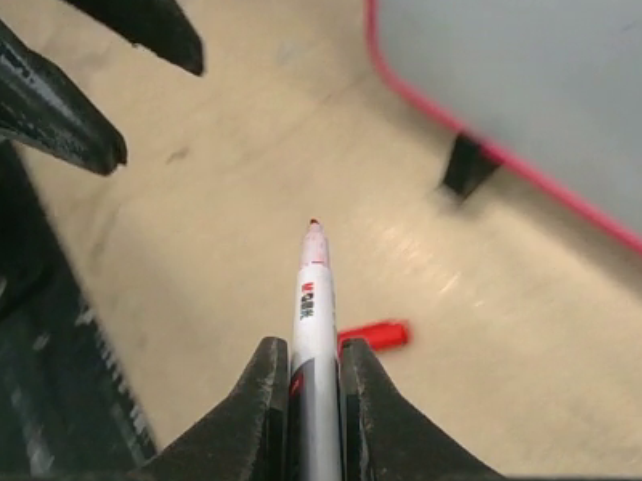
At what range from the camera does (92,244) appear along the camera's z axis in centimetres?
42.3

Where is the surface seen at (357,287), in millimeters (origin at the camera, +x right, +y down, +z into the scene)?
(18, 24, 344)

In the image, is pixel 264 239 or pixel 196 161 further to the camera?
pixel 196 161

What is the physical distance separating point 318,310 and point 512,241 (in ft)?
0.611

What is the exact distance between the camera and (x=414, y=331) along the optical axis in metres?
0.324

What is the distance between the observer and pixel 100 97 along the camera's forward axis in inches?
18.52

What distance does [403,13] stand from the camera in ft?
1.050

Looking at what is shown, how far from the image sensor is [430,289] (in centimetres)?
32.8

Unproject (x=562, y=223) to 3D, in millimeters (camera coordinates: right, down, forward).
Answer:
(109, -7, 315)

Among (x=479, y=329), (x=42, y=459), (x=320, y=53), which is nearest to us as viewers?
(x=479, y=329)

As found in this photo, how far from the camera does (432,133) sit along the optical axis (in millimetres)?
360

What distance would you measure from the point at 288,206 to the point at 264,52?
4.30 inches

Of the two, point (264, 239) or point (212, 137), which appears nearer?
point (264, 239)

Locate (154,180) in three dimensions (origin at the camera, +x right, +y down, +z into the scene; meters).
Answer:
(-0.100, -0.036, 0.423)

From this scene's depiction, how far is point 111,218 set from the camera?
16.75 inches

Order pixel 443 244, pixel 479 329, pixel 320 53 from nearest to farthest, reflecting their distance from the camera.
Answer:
pixel 479 329 < pixel 443 244 < pixel 320 53

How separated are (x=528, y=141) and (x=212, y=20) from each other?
0.245 metres

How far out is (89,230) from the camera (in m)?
0.429

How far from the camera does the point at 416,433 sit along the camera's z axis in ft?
0.308

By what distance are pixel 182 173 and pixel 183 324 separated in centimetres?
9.4

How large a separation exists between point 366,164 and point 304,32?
0.341 feet

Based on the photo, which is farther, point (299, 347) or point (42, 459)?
point (42, 459)
